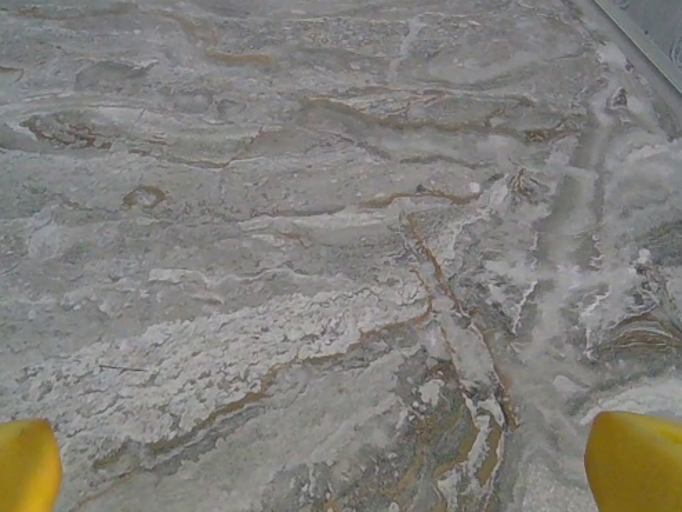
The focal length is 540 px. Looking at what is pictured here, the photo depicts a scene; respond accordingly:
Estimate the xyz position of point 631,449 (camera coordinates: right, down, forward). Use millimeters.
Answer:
(45, 30, 85)

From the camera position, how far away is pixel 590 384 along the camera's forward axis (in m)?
0.165

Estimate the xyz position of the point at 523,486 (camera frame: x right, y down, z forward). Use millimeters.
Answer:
(48, 61, 146)

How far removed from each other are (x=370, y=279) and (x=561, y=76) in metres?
0.152

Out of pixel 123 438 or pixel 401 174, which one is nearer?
pixel 123 438

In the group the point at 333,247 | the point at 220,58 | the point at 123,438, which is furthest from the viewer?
the point at 220,58

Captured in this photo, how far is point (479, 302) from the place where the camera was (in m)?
0.179

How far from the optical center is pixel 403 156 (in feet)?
0.709

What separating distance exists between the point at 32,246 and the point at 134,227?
0.034m

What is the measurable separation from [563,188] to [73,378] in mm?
185

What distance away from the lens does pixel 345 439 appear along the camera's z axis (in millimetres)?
149

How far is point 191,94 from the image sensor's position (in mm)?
229

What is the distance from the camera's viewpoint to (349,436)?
150 mm

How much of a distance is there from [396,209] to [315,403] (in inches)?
3.13

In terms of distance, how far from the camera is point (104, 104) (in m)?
0.222

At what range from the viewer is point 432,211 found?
200 mm

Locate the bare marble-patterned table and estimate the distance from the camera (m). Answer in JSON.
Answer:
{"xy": [290, 182], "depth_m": 0.204}

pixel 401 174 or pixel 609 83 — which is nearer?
pixel 401 174
